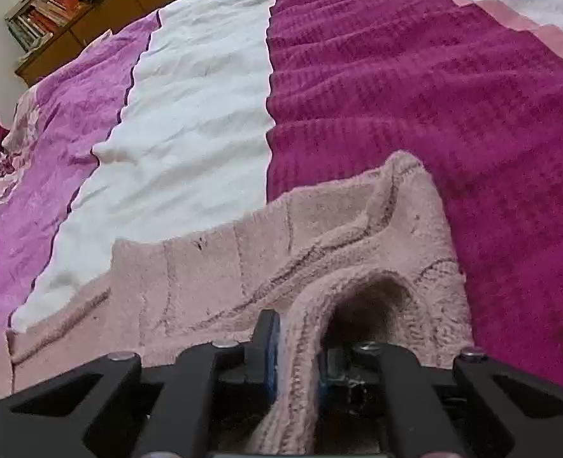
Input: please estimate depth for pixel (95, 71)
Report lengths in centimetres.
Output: 100.0 centimetres
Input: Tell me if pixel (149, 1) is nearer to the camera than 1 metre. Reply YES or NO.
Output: NO
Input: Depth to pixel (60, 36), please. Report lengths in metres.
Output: 2.164 metres
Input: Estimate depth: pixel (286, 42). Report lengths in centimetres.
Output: 48.1 centimetres
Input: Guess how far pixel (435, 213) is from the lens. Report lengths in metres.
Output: 0.164 metres
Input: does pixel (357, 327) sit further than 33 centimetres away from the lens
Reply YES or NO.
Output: NO
